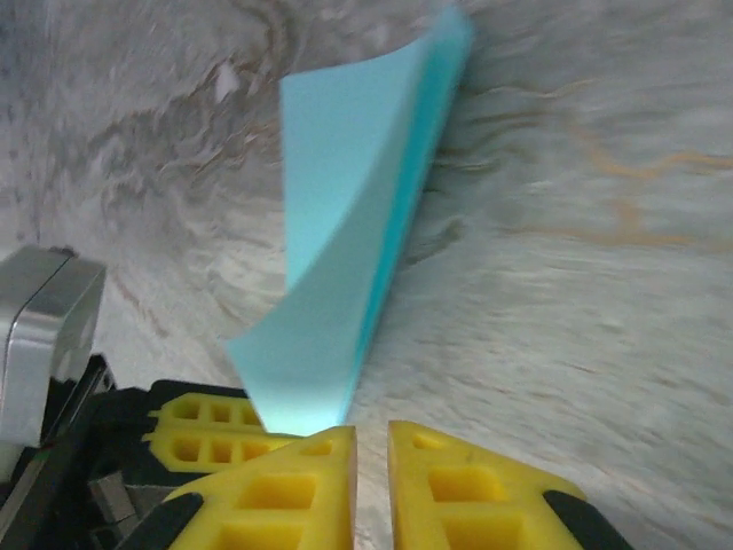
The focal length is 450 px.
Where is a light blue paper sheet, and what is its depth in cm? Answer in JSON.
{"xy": [362, 123], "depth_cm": 15.4}
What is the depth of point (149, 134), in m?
0.292
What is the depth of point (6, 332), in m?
0.102
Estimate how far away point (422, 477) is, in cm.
6.8
